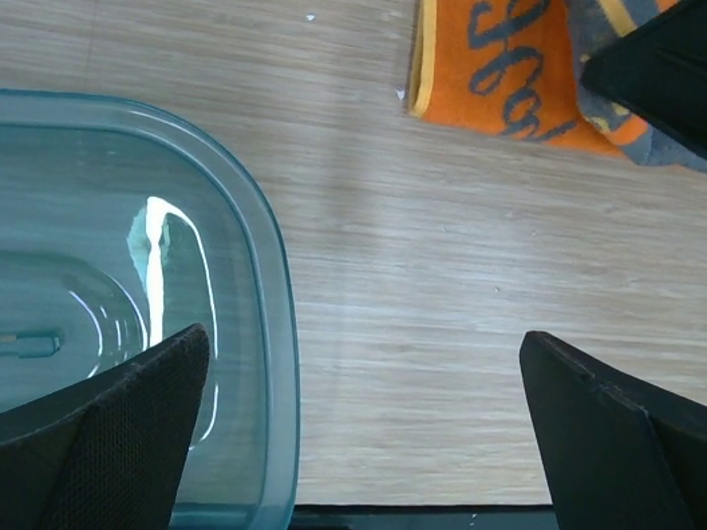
Question: Which one is more in the foreground, point (x=8, y=515) or point (x=488, y=347)?
Answer: Point (x=8, y=515)

Question: So how far away from us is point (x=512, y=7) in this picture?
Answer: 29.0 centimetres

Question: does the camera sit more than 13 centimetres from point (x=563, y=161)
(Y/N)
Answer: Y

Question: How far away from the viewer does point (x=453, y=514) sit?
Answer: 35.9 centimetres

Question: What's the 3D distance point (x=386, y=327) to point (x=453, y=514)?
Answer: 14.8 centimetres

Question: Could you estimate how far point (x=368, y=288) is from the camera?
Answer: 32.0 centimetres

